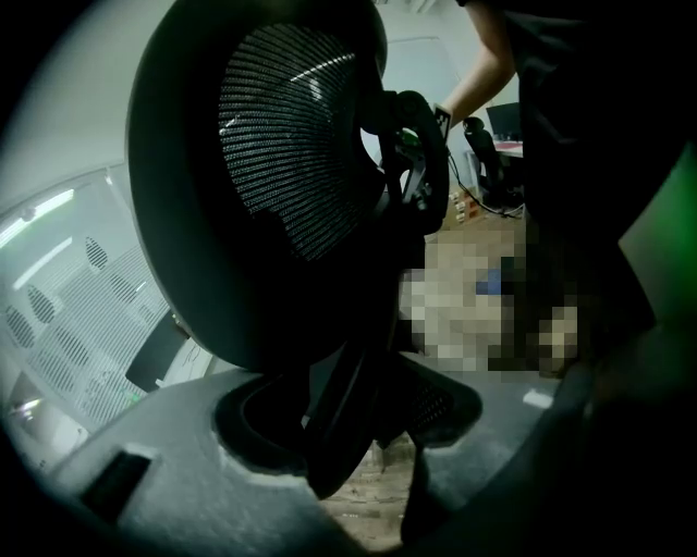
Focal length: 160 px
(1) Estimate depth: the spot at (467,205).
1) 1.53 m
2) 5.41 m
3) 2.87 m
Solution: 1)
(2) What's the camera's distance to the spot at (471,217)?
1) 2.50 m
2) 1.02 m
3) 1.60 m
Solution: 3)
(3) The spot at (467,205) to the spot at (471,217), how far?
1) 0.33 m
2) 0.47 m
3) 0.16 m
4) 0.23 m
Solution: 3)
